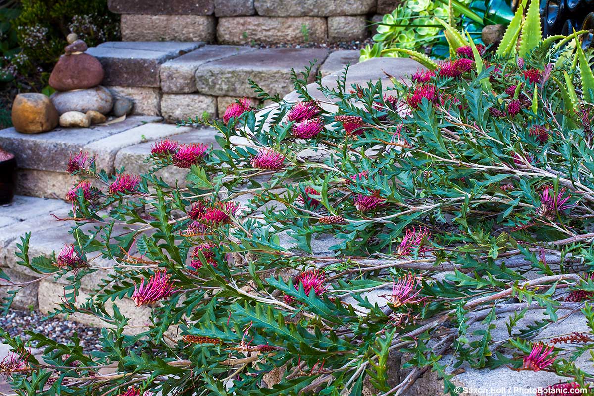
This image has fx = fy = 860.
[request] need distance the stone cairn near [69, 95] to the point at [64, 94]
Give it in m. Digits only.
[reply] 0.03
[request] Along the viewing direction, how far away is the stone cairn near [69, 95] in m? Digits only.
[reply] 3.22
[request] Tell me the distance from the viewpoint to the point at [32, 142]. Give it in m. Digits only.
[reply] 3.03
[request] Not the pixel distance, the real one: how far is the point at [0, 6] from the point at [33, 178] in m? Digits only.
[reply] 1.36
